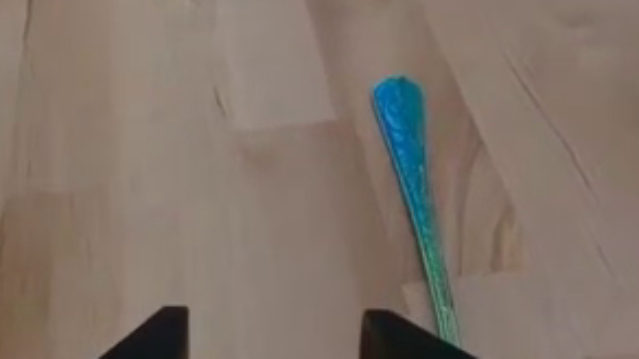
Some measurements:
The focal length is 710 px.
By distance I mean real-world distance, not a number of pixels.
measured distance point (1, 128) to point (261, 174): 11.4 centimetres
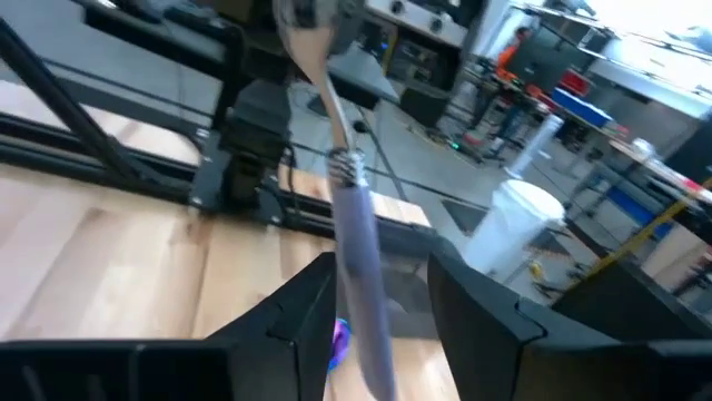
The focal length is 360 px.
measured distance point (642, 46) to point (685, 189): 297.0 centimetres
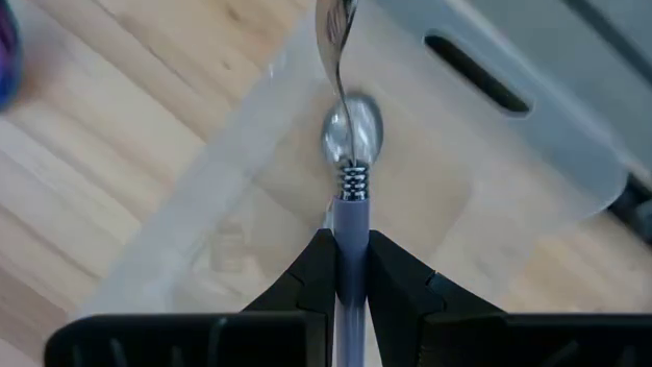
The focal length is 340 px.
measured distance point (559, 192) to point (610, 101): 7.1 centimetres
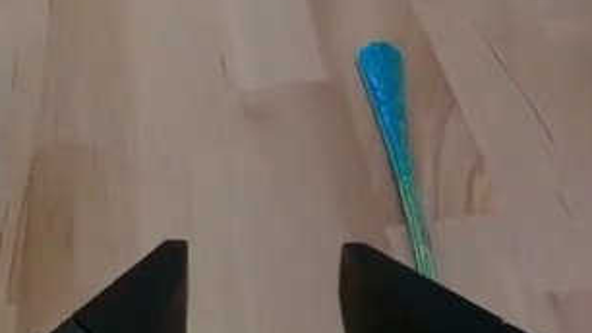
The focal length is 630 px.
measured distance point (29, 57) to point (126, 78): 5.5 centimetres
